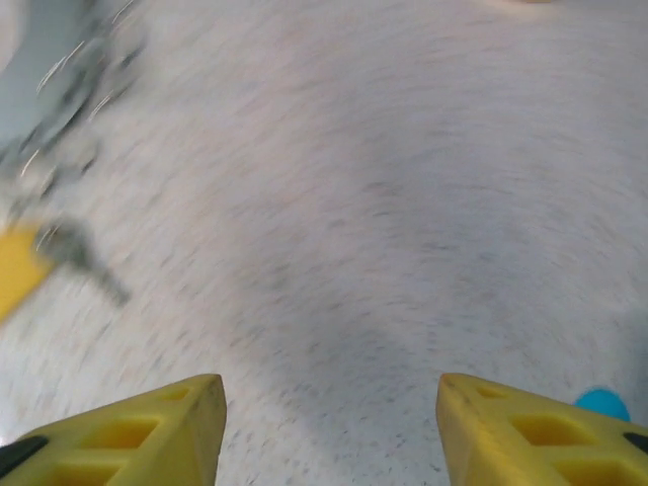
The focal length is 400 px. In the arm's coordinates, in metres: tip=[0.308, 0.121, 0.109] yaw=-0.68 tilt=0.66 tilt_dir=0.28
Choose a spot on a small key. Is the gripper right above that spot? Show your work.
Small key: pixel (62, 242)
Spot straight below the gripper: (244, 337)
Offset right in the image ≈ -0.074 m
Offset up in the image ≈ 0.043 m
Image right, in the arm's axes = (cos(yaw), sin(yaw)) = (cos(-0.68), sin(-0.68)) = (0.778, -0.629)
Image up, in the arm's axes = (-sin(yaw), cos(yaw)) = (0.629, 0.778)
Move = offset right × image right + offset up × image up = -0.074 × (0.778, -0.629) + 0.043 × (0.629, 0.778) = (-0.031, 0.080) m
New position = tip + move = (0.308, 0.121) + (-0.031, 0.080) = (0.277, 0.201) m
Length of the move = √((-0.031)² + 0.080²) = 0.086 m
Lined up (within 0.02 m)? 0.086 ≥ 0.02, so no
